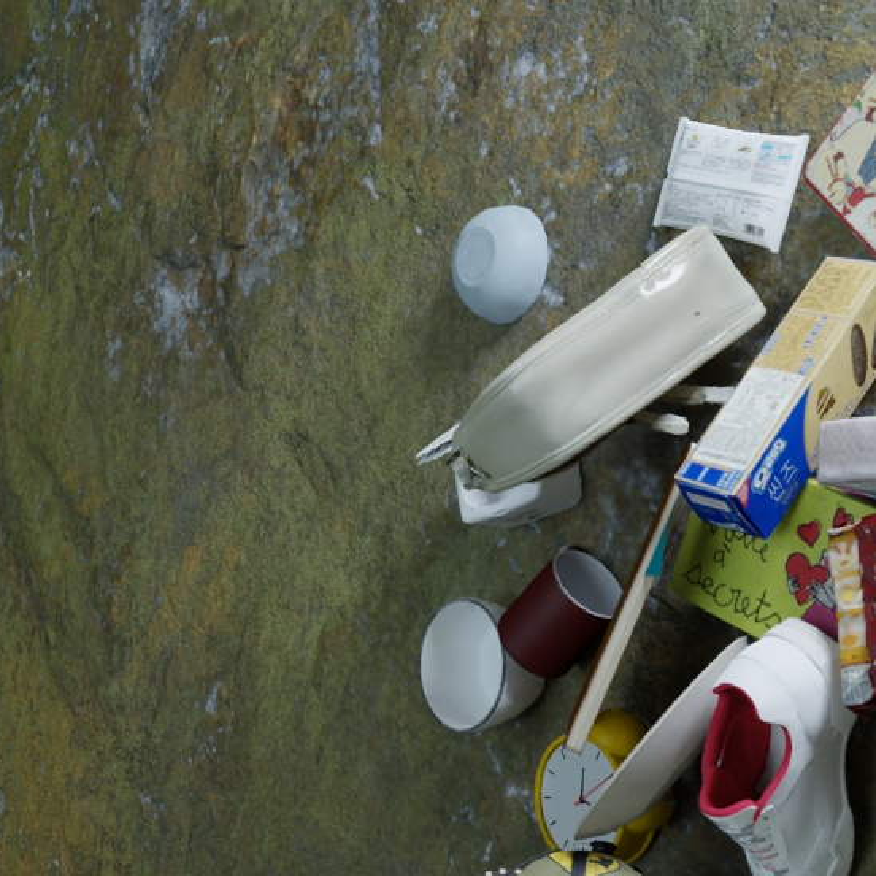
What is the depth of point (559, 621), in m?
1.175
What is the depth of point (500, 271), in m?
1.281
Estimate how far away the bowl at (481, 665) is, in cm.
126.2
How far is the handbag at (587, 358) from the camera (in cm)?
109.2
